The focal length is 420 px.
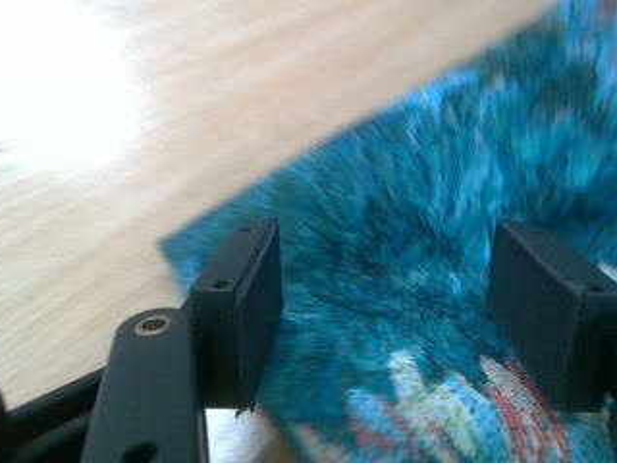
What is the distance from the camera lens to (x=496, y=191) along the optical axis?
0.125 meters

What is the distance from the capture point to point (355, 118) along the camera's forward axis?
0.166 metres

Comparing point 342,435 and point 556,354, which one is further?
point 342,435

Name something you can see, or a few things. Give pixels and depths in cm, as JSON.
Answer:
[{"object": "cloth", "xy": [479, 193], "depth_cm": 12.5}]

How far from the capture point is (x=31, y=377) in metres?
0.117

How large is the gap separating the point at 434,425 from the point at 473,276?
4.1 centimetres

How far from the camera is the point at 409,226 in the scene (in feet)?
0.408

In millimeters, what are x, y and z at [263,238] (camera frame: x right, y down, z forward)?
(-9, 1, 90)

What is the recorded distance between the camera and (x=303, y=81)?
18.0 centimetres

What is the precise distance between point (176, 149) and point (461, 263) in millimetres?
110

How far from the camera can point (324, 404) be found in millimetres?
97

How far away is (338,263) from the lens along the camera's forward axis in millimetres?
123

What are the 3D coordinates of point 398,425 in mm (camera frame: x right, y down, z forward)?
(23, 48, 103)

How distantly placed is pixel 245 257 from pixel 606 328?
65 mm

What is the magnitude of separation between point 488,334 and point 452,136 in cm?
5.9

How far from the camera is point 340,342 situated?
100mm

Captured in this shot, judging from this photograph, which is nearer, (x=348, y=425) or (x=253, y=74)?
(x=348, y=425)

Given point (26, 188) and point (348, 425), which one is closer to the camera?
point (348, 425)
